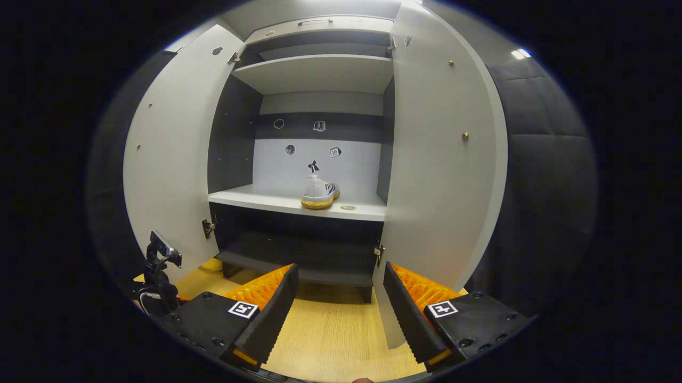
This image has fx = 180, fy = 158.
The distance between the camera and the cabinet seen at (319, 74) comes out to 41 centimeters.
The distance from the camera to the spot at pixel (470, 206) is 11 centimeters.
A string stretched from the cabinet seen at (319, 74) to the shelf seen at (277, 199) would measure 46 centimeters.
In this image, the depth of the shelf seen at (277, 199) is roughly 39 centimeters.
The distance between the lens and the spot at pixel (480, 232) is 9 centimeters.
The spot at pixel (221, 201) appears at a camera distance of 36 centimeters.
